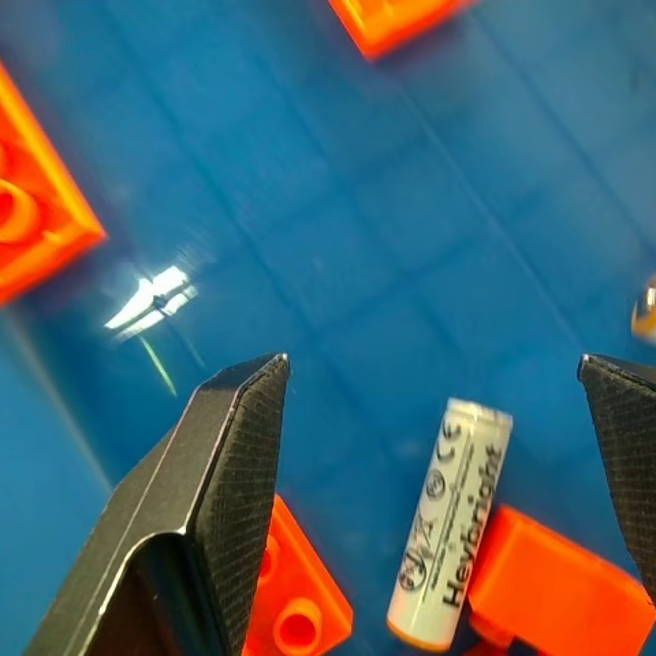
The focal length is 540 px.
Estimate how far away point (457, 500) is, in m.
0.112
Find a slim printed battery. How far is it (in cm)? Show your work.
Position in the image: (451, 540)
Edges: (415, 516), (481, 535)
Size in pixels = √((481 - 415)² + (535 - 516)²) = 69 px
Physical size ≈ 1.4 cm
Distance from the camera = focal length · physical size / size in pixels = 540 · 1.4 / 69 = 11.0 cm
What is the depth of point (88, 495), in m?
0.120
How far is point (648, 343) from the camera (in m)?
0.127
